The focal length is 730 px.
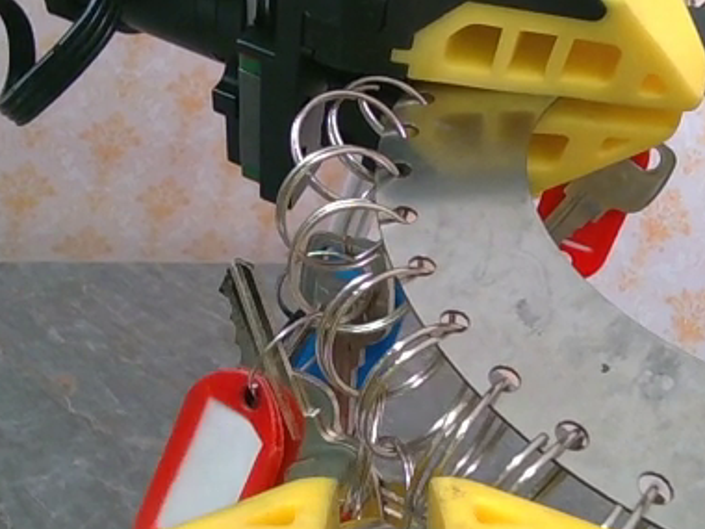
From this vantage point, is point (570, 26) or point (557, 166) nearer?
point (570, 26)

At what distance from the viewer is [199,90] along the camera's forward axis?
74.0 cm

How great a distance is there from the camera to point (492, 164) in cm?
13.0

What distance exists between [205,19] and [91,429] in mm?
399

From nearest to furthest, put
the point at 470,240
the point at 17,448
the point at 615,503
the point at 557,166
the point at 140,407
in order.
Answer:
1. the point at 615,503
2. the point at 470,240
3. the point at 557,166
4. the point at 17,448
5. the point at 140,407

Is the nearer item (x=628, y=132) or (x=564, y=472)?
(x=564, y=472)

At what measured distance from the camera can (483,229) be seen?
0.116m

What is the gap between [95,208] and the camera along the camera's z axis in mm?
745

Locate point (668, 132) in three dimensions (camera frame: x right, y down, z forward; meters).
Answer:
(0.067, -0.028, 0.149)

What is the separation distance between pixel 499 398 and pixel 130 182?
70.8 centimetres

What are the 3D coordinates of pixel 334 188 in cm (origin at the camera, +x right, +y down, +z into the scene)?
(-0.3, -1.3, 12.8)

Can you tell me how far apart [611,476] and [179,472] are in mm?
77

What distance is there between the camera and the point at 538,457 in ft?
0.301

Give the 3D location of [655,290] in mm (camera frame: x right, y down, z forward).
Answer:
(280, 24, 655)

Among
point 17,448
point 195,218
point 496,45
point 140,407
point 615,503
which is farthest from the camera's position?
point 195,218

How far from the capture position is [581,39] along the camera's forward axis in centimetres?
13.1

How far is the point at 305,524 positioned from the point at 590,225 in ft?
0.447

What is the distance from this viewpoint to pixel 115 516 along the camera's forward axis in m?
0.431

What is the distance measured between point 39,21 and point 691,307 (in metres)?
0.615

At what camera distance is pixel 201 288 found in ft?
2.328

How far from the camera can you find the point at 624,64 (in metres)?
0.135

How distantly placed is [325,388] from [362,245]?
0.024 metres

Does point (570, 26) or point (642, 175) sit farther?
point (642, 175)
